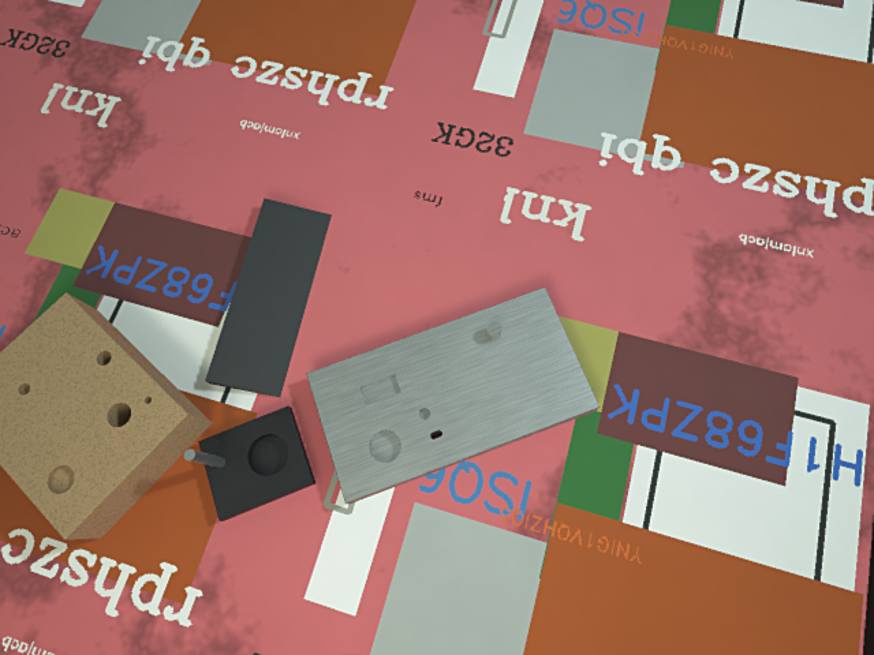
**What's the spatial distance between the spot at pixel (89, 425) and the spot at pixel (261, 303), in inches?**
5

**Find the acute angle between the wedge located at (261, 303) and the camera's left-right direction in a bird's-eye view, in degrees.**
79

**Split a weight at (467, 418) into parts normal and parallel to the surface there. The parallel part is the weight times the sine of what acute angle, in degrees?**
0

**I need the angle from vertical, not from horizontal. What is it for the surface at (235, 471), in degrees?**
90

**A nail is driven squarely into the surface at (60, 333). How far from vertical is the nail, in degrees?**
0

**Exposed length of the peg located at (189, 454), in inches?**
2

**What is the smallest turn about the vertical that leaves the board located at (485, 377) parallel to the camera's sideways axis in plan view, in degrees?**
20

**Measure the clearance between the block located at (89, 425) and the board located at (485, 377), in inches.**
3

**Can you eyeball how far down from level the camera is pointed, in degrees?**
72

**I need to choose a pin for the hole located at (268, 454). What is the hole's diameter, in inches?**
1

